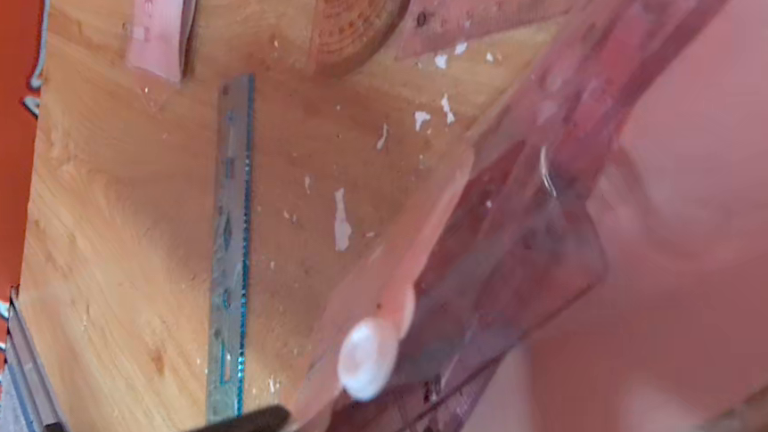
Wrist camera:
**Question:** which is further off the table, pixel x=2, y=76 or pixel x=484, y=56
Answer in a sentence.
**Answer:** It's pixel x=2, y=76.

